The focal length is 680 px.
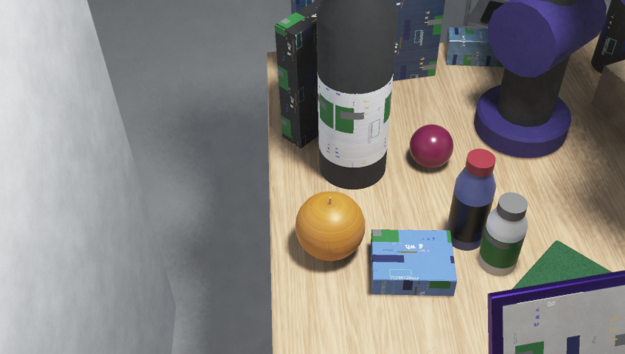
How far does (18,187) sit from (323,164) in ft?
1.179

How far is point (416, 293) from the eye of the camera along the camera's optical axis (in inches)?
29.48

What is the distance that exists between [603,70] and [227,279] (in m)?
1.013

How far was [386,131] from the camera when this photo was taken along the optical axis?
82.8cm

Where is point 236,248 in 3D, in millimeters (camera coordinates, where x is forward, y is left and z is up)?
(1704, 192, -181)

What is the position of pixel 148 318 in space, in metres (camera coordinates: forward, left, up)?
(1.296, 0.314, -0.270)

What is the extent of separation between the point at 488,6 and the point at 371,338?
196.4 centimetres

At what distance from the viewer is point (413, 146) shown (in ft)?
2.839

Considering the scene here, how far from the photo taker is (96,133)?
102.3 centimetres

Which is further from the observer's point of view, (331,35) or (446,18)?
(446,18)

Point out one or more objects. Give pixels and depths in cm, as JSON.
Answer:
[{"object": "ball", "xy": [431, 146], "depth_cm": 85.1}]

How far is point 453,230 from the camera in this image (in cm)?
78.2

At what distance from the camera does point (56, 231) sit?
82.8cm

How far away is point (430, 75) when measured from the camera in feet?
3.370

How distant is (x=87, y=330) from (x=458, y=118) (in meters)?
0.592

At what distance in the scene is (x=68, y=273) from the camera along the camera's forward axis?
2.826ft
